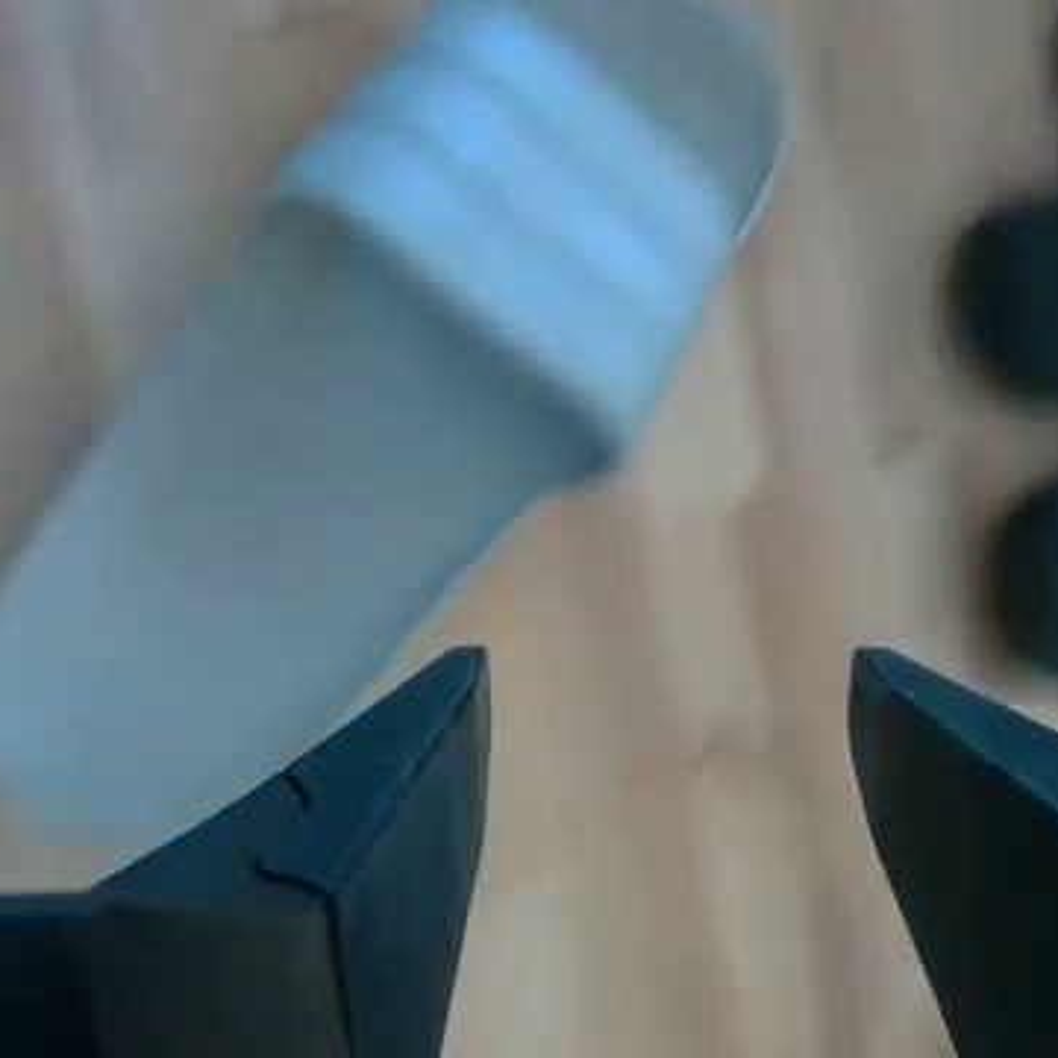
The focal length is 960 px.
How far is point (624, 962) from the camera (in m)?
0.29
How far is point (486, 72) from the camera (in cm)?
21.3
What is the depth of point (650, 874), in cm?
28.9
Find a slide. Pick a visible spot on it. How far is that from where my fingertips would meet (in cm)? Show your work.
Where the fingertips would meet: pixel (698, 690), depth ~ 10.9 cm
Slide: pixel (374, 383), depth ~ 25.1 cm
Ahead = object depth - fingertip depth = 25.1 - 10.9 = 14.2 cm
Right of the fingertips ~ -7.1 cm
Down from the fingertips ~ -5.6 cm
Total distance = sqrt(ahead**2 + right**2 + down**2) = sqrt(14.2**2 + (-7.1)**2 + (-5.6)**2) = 16.8 cm
